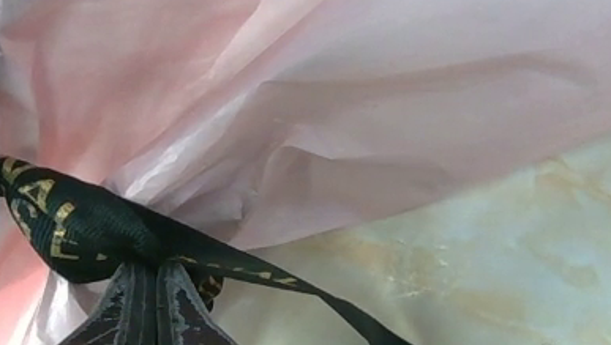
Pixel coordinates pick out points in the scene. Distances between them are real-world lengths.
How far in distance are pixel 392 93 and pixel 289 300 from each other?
8.5 centimetres

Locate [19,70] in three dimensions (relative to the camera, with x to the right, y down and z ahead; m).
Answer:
(-0.062, -0.022, 0.140)

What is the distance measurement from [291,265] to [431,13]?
0.320 ft

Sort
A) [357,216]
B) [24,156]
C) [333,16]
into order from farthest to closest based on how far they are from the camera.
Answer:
[357,216], [24,156], [333,16]

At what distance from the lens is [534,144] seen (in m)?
0.16

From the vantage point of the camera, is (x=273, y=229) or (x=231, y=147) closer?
(x=231, y=147)

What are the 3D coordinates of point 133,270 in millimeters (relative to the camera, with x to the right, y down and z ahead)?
(-34, 19, 130)

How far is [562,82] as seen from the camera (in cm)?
14.4

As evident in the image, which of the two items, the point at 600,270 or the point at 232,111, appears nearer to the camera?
the point at 232,111

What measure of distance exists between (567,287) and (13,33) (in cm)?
14.7

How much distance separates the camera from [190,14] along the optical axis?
152 millimetres

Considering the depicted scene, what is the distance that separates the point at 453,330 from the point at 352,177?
57mm

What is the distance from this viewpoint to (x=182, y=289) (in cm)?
12.1

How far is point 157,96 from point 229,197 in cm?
3.0

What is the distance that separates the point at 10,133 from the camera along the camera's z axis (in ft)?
0.47

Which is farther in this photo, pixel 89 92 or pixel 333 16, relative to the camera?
pixel 89 92

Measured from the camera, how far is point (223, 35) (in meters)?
0.16

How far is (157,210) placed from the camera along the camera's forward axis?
14.3cm

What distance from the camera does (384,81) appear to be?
13.4cm

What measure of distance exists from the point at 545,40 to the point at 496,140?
1.20 inches

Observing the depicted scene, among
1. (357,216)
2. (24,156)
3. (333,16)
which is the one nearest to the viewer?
(333,16)

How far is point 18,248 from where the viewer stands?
0.529 feet

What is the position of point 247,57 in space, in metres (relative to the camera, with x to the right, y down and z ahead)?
(-0.014, -0.026, 0.158)
